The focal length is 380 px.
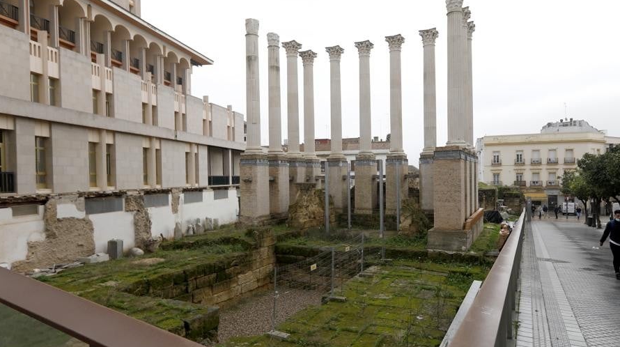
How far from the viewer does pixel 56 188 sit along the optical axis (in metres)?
16.4

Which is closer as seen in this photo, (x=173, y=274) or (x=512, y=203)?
(x=173, y=274)

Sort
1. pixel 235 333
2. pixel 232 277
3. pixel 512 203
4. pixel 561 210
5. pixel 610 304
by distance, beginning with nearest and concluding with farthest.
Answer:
pixel 610 304 → pixel 235 333 → pixel 232 277 → pixel 512 203 → pixel 561 210

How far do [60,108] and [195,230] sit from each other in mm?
8416

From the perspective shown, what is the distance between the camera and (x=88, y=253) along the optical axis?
561 inches

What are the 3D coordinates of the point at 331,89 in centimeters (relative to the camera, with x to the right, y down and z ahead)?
(135, -480, 2199)

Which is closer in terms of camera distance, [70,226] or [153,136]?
[70,226]

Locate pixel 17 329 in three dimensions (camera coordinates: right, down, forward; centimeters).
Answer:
(-126, 68, 175)

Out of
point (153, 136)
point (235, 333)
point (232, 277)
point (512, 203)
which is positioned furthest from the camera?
point (512, 203)

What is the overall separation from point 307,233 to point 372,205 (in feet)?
12.7

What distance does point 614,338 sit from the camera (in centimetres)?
425

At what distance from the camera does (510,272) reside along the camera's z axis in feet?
10.7

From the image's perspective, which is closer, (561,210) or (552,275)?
(552,275)

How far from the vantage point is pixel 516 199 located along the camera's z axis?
30.5 m

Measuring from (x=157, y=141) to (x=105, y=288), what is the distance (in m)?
14.5

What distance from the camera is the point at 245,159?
19732mm

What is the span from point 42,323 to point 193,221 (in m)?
20.6

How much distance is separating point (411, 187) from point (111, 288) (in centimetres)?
1473

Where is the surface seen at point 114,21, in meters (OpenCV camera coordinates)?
(-10.43, -8.15, 21.76)

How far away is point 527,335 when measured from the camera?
4.16 meters

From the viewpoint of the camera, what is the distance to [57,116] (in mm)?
16412

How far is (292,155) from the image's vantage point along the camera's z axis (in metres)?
21.8

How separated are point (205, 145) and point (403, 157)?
14.8m
